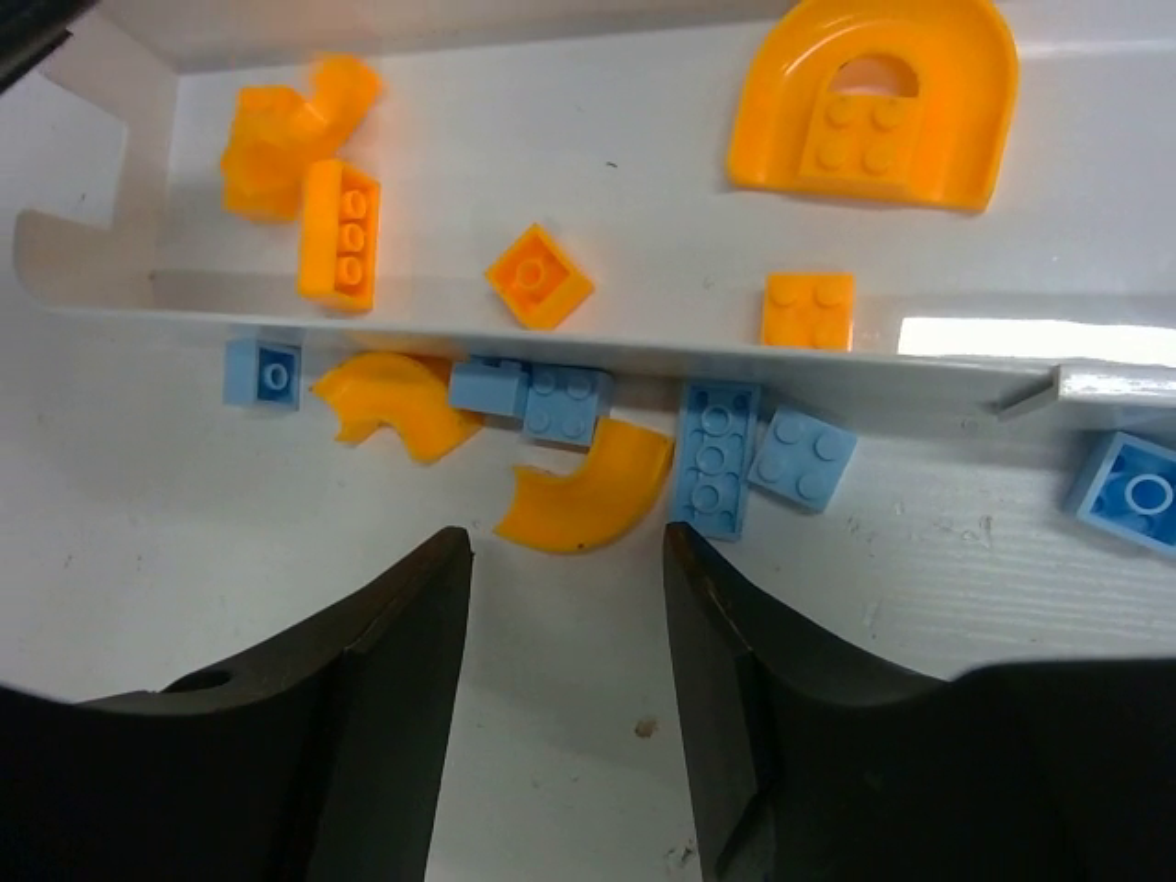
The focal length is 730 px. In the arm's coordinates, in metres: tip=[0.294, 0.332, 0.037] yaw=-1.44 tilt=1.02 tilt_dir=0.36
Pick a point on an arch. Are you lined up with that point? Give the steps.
Arch: at (811, 136)
Where the gripper would land if lowered straight down: (578, 539)
Offset right in the image ≈ 0.052 m
Offset up in the image ≈ 0.075 m
Image right, in the arm's axes = (cos(yaw), sin(yaw)) = (cos(-1.44), sin(-1.44)) = (0.130, -0.991)
Image up, in the arm's axes = (-sin(yaw), cos(yaw)) = (0.991, 0.130)
Move = offset right × image right + offset up × image up = 0.052 × (0.130, -0.991) + 0.075 × (0.991, 0.130) = (0.081, -0.042) m
Target = tip + move = (0.294, 0.332) + (0.081, -0.042) = (0.375, 0.290) m
Distance to move = √(0.081² + (-0.042)²) = 0.091 m
Lined up (within 0.02 m)? 0.091 ≥ 0.02, so no
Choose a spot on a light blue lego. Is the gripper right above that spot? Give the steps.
Light blue lego: at (802, 458)
Where the gripper would land if lowered straight down: (578, 539)
Offset right in the image ≈ 0.047 m
Offset up in the image ≈ 0.015 m
Image right, in the arm's axes = (cos(yaw), sin(yaw)) = (cos(-1.44), sin(-1.44)) = (0.130, -0.991)
Image up, in the arm's axes = (-sin(yaw), cos(yaw)) = (0.991, 0.130)
Move = offset right × image right + offset up × image up = 0.047 × (0.130, -0.991) + 0.015 × (0.991, 0.130) = (0.021, -0.045) m
Target = tip + move = (0.294, 0.332) + (0.021, -0.045) = (0.315, 0.287) m
Distance to move = √(0.021² + (-0.045)²) = 0.050 m
Lined up (within 0.02 m)? 0.050 ≥ 0.02, so no
